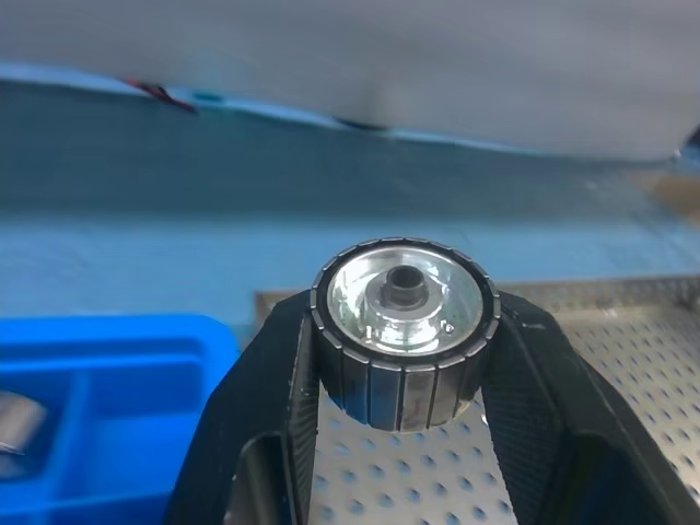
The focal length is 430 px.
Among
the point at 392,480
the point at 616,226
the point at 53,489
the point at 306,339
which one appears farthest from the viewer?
the point at 616,226

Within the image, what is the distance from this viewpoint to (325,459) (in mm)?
216

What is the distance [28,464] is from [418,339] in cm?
16.7

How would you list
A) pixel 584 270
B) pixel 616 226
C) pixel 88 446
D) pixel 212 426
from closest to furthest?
pixel 212 426 < pixel 88 446 < pixel 584 270 < pixel 616 226

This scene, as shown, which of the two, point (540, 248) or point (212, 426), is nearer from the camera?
point (212, 426)

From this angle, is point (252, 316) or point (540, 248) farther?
point (540, 248)

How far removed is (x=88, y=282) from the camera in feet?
0.919

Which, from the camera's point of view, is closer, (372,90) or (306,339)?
(306,339)

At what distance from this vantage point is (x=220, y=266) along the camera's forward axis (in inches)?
12.32

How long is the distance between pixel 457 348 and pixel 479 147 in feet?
2.015

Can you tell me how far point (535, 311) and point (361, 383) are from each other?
3.7 centimetres

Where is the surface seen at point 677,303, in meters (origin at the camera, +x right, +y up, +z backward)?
(0.301, -0.037, -0.395)

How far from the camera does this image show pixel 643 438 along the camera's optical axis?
0.199 feet

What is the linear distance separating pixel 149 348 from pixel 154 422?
34 millimetres

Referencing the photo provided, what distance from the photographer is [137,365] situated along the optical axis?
0.189 metres

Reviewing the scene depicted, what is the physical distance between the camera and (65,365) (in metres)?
0.183

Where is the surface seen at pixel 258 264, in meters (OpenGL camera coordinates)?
(-0.070, 0.000, -0.322)

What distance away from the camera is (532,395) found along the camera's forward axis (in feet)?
0.225

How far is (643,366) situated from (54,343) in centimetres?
37.9

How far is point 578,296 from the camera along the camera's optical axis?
0.346 m

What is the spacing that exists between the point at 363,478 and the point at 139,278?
0.643 ft

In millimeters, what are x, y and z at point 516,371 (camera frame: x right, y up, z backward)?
(29, -19, -75)

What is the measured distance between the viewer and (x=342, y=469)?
214 mm
